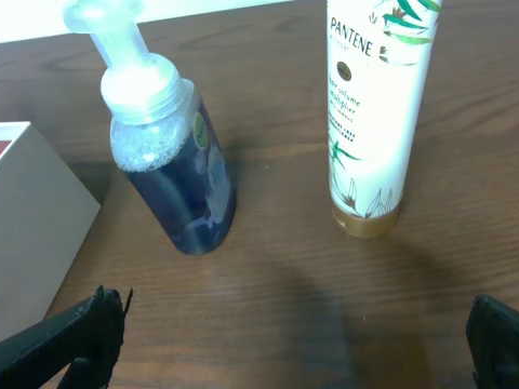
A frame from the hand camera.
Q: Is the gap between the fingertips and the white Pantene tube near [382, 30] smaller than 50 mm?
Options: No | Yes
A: No
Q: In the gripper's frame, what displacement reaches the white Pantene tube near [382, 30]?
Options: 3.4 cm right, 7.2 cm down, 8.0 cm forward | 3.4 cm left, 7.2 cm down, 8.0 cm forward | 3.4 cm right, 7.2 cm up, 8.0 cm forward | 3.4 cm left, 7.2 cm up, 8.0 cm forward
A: 3.4 cm right, 7.2 cm up, 8.0 cm forward
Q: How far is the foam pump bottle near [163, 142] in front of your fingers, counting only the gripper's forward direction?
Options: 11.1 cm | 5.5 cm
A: 11.1 cm
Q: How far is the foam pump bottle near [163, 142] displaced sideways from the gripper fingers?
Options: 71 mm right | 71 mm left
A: 71 mm left
